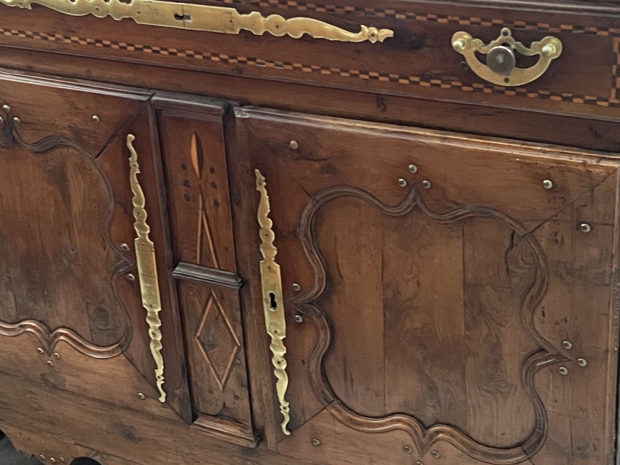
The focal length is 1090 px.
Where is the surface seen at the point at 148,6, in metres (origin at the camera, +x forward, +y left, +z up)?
(1.34, 0.20, 0.28)

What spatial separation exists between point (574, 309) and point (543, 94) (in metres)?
0.26

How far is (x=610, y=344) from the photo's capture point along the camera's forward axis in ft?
4.10

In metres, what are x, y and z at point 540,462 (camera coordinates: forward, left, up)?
(1.36, -0.29, -0.29)

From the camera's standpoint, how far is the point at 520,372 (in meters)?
1.32

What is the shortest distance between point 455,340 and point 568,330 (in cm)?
15

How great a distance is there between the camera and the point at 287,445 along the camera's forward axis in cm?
156

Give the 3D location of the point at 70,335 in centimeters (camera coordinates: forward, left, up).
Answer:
(168, 36, -16)

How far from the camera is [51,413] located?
178cm

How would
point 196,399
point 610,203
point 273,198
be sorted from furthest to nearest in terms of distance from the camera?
point 196,399
point 273,198
point 610,203

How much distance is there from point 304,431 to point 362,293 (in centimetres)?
26

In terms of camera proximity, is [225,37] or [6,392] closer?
[225,37]

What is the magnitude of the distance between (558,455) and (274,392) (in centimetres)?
40

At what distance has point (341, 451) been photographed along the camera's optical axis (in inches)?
59.5

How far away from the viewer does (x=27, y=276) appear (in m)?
1.67

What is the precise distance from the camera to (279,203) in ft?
4.53

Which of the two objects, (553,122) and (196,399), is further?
(196,399)

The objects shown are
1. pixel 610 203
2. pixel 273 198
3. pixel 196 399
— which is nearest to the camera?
pixel 610 203

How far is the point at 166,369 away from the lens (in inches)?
63.6

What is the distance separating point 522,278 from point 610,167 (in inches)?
7.2

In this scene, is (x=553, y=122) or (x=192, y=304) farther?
(x=192, y=304)

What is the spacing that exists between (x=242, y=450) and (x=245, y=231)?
0.38 m

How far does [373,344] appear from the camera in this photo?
141cm
